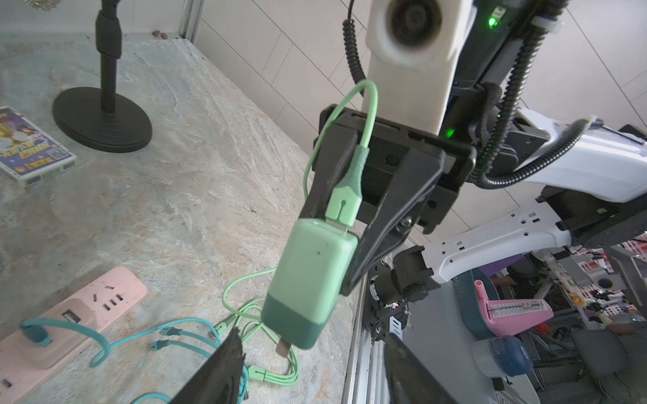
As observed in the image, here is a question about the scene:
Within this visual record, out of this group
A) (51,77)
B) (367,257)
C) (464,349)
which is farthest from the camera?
(464,349)

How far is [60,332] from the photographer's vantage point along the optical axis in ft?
0.716

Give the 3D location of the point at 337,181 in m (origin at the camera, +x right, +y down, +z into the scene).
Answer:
(0.014, -0.016, 0.131)

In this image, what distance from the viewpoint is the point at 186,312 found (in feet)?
0.954

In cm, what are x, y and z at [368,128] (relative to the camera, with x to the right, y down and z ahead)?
(2.9, -4.1, 11.9)

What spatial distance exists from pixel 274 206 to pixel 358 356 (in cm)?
31.5

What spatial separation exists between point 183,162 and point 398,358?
43.6 centimetres

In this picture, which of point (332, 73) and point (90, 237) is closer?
point (90, 237)

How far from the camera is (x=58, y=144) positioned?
0.283 metres

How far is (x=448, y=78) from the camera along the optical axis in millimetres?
125

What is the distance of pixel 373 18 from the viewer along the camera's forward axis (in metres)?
0.122

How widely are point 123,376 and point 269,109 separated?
644mm

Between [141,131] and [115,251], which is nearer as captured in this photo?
[115,251]

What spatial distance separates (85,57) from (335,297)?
0.574 meters

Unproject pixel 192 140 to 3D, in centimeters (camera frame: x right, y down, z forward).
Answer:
(-23.6, -13.1, 43.8)

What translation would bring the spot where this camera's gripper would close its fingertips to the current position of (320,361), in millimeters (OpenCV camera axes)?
(11, 177, 272)

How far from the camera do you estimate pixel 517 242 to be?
361mm

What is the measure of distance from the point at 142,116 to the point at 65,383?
35.1 centimetres

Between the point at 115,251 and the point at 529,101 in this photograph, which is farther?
the point at 529,101

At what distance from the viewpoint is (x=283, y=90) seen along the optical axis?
2.130ft

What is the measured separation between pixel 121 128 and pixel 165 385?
0.342 m

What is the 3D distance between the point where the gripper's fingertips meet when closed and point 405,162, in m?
0.100

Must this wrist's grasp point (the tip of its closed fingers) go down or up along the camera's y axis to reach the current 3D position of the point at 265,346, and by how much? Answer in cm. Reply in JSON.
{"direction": "down", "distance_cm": 13.2}

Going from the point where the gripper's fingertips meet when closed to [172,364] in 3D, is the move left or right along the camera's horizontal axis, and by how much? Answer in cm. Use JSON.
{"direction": "left", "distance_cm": 16.1}

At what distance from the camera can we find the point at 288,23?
1.854 feet

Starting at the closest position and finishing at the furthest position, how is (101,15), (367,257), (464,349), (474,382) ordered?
(367,257) → (101,15) → (474,382) → (464,349)

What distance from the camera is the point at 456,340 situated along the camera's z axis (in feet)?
2.071
